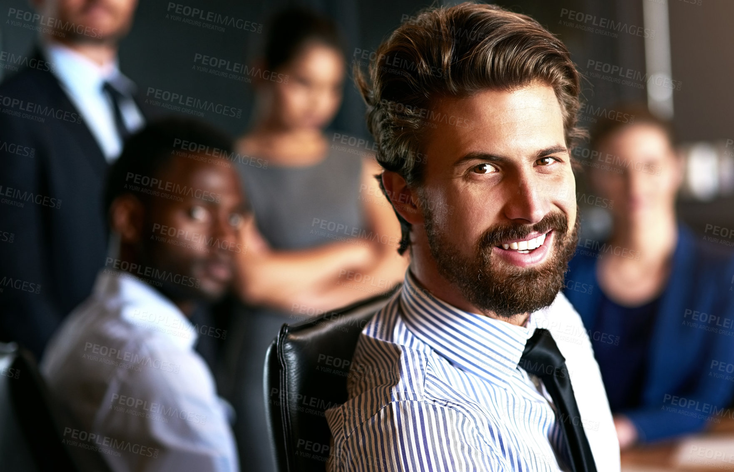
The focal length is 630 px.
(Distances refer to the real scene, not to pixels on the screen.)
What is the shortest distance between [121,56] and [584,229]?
7.25 ft

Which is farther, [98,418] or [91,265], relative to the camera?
[91,265]

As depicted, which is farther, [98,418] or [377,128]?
[98,418]

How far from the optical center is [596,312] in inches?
103

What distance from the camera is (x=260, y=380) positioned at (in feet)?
8.84

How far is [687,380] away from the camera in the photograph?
2600 mm

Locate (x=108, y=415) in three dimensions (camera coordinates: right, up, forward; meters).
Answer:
(-0.83, -0.57, 2.01)

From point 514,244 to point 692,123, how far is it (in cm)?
264

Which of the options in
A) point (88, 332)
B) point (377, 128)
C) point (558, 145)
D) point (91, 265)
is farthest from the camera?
point (91, 265)

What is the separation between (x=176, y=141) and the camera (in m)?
2.43

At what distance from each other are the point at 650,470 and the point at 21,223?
8.23 ft

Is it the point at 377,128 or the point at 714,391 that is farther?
the point at 714,391

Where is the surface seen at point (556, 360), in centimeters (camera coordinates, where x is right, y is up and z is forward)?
(32, -21, 105)

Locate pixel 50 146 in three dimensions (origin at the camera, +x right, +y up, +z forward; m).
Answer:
(-1.23, 0.35, 2.43)

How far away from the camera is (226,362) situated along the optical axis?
2.74 m

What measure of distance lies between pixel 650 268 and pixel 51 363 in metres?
2.34

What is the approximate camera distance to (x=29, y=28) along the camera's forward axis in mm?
2537

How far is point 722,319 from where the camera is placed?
8.53 feet

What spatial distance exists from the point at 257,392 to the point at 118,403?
2.85 feet

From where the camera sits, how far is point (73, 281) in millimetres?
2506

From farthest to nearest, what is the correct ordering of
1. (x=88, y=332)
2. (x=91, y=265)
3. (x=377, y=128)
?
(x=91, y=265) > (x=88, y=332) > (x=377, y=128)

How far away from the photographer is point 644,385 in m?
2.58

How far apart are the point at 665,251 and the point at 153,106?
228 centimetres
